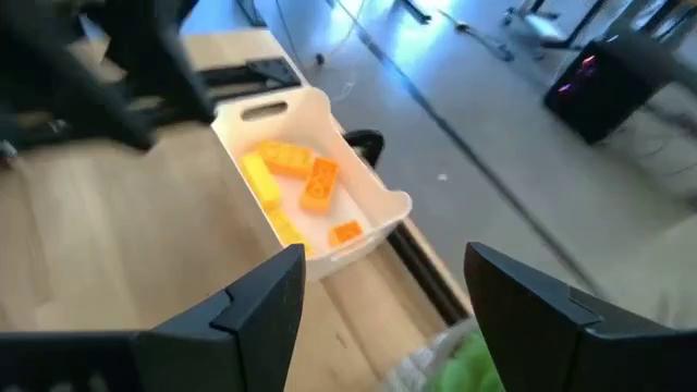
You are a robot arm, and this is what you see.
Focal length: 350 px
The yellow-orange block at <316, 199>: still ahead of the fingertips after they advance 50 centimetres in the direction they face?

No.

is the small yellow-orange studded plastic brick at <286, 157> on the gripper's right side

No.

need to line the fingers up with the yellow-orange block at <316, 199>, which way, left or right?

Left.

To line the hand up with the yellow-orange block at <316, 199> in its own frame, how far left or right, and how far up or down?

5.4 centimetres to the left, 8.5 centimetres down.

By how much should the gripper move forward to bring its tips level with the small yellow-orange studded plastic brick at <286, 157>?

30.9 centimetres.

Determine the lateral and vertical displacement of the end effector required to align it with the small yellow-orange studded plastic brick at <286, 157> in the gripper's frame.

9.1 centimetres to the left, 4.7 centimetres down.

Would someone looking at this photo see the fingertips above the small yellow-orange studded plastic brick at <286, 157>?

No.

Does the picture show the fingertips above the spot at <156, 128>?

No.

